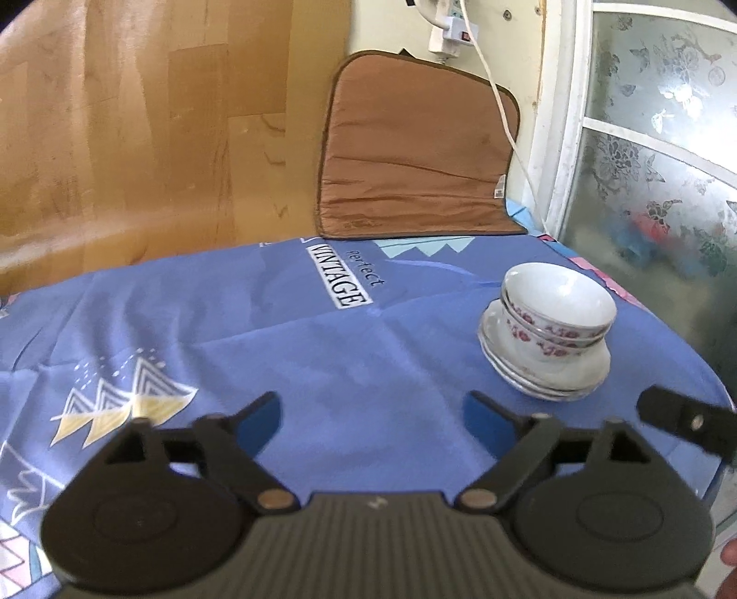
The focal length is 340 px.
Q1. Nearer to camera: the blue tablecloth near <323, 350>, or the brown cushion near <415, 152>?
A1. When the blue tablecloth near <323, 350> and the brown cushion near <415, 152> are compared by distance to the camera, the closer is the blue tablecloth.

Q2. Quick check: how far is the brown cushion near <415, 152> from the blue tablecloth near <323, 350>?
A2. The distance from the brown cushion near <415, 152> to the blue tablecloth near <323, 350> is 0.408m.

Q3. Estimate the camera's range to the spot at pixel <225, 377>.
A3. Measured from the camera, the spot at pixel <225, 377> is 0.243m away.

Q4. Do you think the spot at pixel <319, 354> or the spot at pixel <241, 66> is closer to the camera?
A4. Measured from the camera, the closer of the spot at pixel <319, 354> and the spot at pixel <241, 66> is the spot at pixel <319, 354>.

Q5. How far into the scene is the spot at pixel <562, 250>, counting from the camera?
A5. The spot at pixel <562, 250> lies at roughly 0.504m from the camera.

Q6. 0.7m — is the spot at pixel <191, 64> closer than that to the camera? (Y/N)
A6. Y

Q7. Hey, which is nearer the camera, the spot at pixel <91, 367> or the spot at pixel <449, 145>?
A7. Depth-wise, of the spot at pixel <91, 367> and the spot at pixel <449, 145>, the nearer is the spot at pixel <91, 367>.

